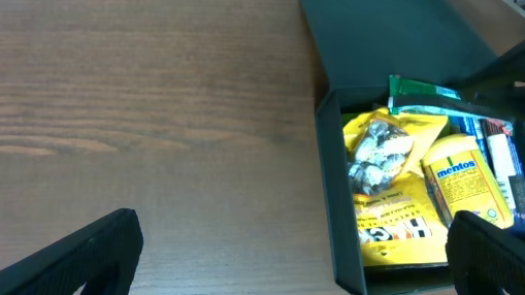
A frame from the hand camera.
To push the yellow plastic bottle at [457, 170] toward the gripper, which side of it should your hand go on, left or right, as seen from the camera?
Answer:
Right.
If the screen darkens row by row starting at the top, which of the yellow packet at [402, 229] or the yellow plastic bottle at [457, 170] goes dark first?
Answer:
The yellow plastic bottle.
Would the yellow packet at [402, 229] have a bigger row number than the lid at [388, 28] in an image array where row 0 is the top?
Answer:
Yes.
